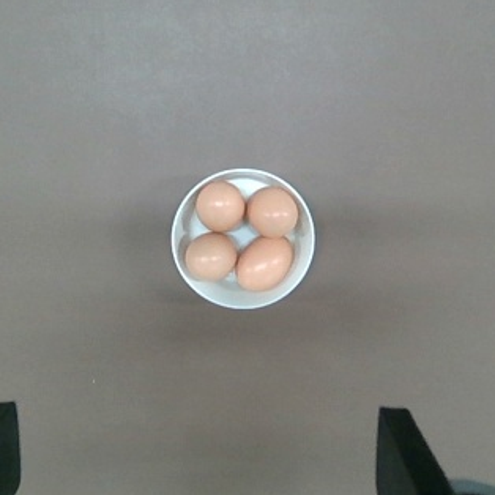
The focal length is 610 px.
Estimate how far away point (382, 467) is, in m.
0.138
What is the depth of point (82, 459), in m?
0.585
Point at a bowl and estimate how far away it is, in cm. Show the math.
Pixel: (224, 294)
Endpoints: (171, 238), (314, 238)
Apparent size = 314 - 171 = 143 px
True size ~ 12.2 cm
Distance from the camera = focal length * true size / apparent size = 610 * 12.2 / 143 = 52.0 cm
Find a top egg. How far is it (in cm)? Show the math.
Pixel: (219, 204)
Endpoints: (219, 180), (219, 230)
Apparent size = 230 - 180 = 50 px
True size ~ 4.2 cm
Distance from the camera = focal length * true size / apparent size = 610 * 4.2 / 50 = 51.2 cm
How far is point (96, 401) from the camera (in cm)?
57.7
